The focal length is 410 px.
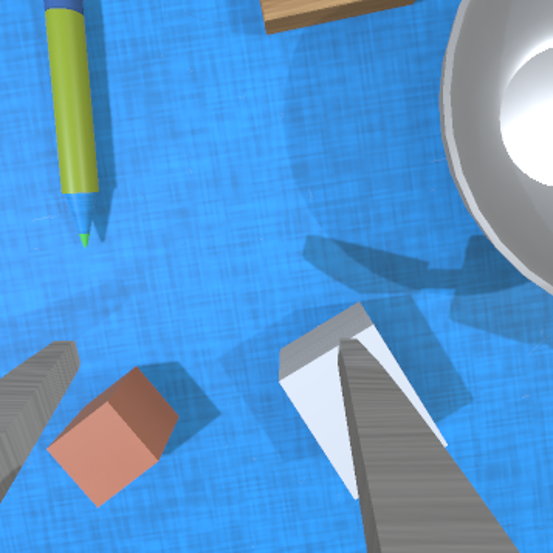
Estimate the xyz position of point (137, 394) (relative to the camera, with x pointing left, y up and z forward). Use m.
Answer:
(0.076, -0.063, 0.242)

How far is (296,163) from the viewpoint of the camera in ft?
0.747

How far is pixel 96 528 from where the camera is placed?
28.1cm

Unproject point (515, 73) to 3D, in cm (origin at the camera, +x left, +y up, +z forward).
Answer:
(-13.2, 11.2, 20.9)

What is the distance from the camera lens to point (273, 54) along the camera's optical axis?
0.703 ft

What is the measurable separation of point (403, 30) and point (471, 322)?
17.3 centimetres

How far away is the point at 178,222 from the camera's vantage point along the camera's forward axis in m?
0.237

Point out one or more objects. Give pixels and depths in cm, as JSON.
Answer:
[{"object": "cube", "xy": [115, 437], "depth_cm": 22.3}, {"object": "block", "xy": [321, 383], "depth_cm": 21.4}, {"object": "marker", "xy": [72, 101], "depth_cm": 20.7}]

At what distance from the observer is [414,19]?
20.8cm

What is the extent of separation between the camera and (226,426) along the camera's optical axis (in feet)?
0.868

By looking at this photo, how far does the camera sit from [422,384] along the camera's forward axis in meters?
0.256

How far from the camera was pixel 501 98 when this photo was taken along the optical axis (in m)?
0.212
